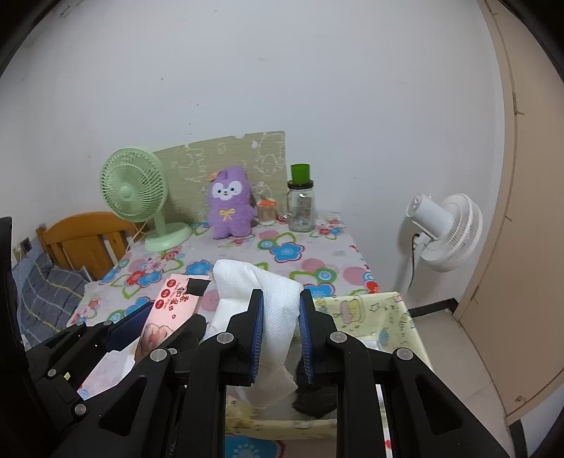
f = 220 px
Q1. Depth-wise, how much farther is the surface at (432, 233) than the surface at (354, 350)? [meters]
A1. 0.530

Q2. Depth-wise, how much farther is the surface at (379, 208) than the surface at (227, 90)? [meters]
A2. 0.202

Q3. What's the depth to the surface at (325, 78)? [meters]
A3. 0.526

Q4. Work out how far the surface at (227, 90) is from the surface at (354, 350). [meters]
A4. 0.723

